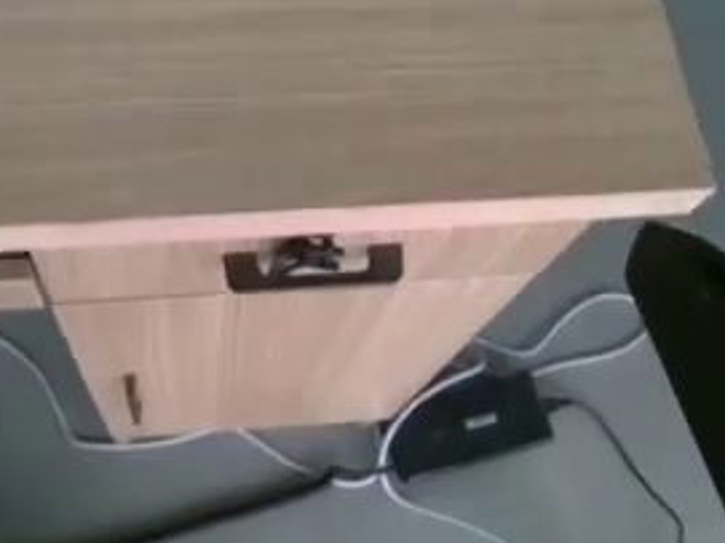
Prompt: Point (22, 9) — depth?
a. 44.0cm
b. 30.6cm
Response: a.

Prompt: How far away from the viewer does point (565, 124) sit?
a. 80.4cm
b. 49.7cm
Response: b.

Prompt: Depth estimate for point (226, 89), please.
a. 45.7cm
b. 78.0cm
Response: a.

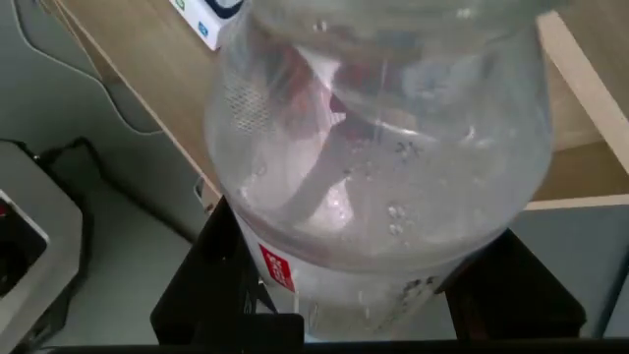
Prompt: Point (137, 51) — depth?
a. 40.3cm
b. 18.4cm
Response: a.

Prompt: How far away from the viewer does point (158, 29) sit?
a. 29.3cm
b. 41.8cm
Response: b.

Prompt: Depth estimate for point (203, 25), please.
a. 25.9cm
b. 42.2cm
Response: b.

